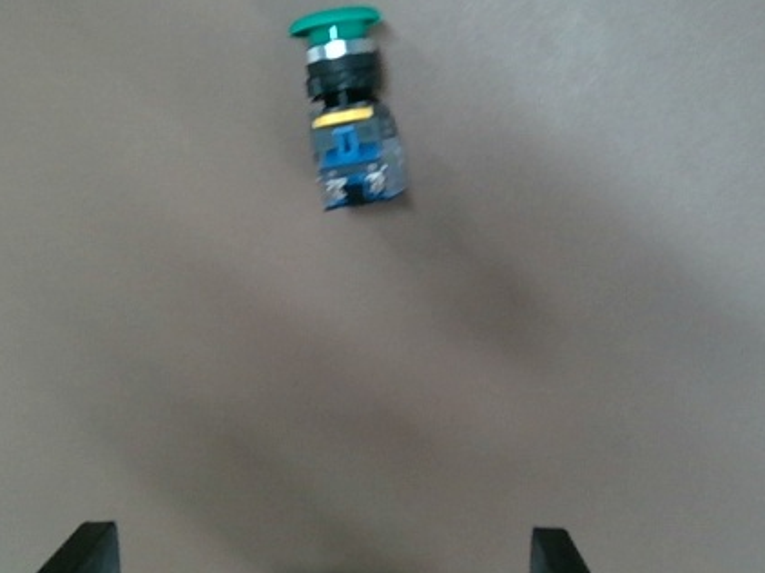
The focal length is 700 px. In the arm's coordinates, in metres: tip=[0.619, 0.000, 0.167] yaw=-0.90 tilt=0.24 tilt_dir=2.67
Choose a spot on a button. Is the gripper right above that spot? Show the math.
Button: pixel (343, 97)
Going straight down, the gripper lands at: (432, 338)
Gap right in the image ≈ -0.032 m
Gap up in the image ≈ 0.110 m
Image right, in the arm's axes = (cos(yaw), sin(yaw)) = (cos(-0.90), sin(-0.90)) = (0.622, -0.783)
Image up, in the arm's axes = (-sin(yaw), cos(yaw)) = (0.783, 0.622)
Move = gap right × image right + gap up × image up = -0.032 × (0.622, -0.783) + 0.110 × (0.783, 0.622) = (0.066, 0.093) m
Goal = tip + move = (0.619, 0.000) + (0.066, 0.093) = (0.685, 0.093) m
Length of the move = √(0.066² + 0.093²) = 0.114 m
Lined up (within 0.02 m)? 0.114 ≥ 0.02, so no
